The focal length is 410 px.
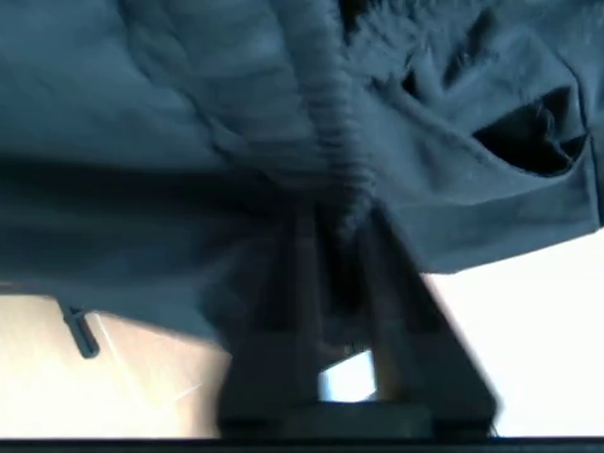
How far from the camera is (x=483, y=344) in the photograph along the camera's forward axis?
1.234 metres

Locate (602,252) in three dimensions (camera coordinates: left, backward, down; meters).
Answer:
(-0.974, -1.326, 0.084)

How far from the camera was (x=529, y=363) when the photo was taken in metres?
1.231

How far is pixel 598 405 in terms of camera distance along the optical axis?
121.4 cm

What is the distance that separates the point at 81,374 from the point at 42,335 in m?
0.160

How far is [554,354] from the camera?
1241 millimetres

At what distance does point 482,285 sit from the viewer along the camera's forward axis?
4.190 ft

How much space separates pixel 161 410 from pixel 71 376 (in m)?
0.273

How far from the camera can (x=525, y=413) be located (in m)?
1.196

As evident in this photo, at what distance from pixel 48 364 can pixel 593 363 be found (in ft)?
5.268

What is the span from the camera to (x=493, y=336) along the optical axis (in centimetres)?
124.2

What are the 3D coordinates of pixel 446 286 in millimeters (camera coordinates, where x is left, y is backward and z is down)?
(-439, -1255, 183)

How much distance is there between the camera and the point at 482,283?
1.278 m

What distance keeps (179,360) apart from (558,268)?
3.946ft

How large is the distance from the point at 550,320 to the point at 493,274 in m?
0.221

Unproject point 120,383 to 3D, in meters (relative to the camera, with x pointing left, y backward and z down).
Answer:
(0.513, -1.140, 0.441)

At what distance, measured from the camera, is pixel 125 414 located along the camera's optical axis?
112.3 cm

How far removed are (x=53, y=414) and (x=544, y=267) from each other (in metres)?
1.518
